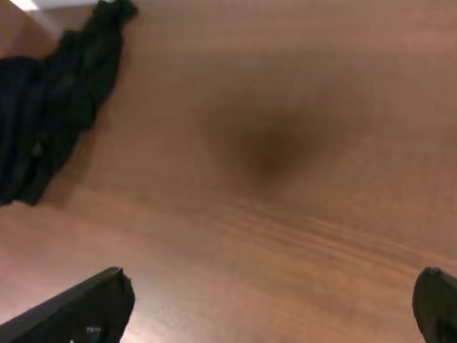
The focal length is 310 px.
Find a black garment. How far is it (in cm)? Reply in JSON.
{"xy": [38, 98], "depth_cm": 51.9}
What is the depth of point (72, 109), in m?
0.541
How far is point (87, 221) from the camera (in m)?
0.477
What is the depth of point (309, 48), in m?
0.443
